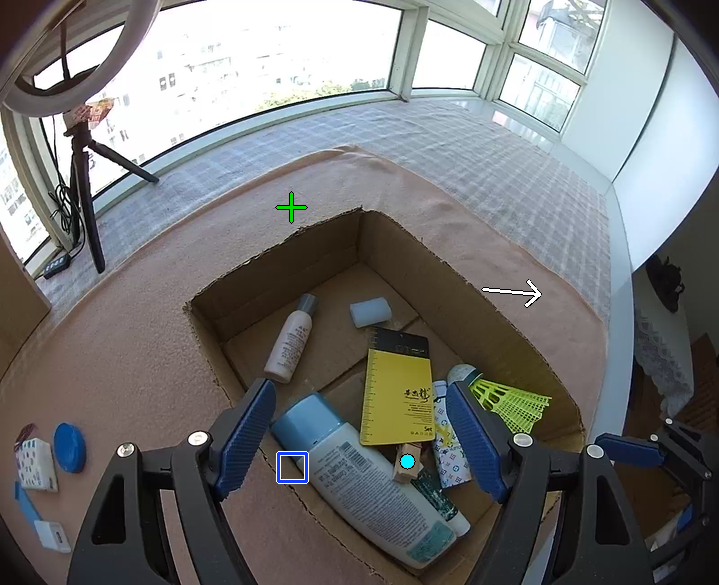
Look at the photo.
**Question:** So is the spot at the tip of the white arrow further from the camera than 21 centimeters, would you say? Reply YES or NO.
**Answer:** YES

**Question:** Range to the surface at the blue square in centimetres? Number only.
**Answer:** 14.4

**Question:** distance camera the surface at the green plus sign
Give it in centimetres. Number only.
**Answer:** 31.1

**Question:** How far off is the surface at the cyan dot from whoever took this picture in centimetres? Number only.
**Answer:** 14.8

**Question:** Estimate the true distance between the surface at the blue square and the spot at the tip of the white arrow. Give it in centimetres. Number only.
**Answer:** 31.7

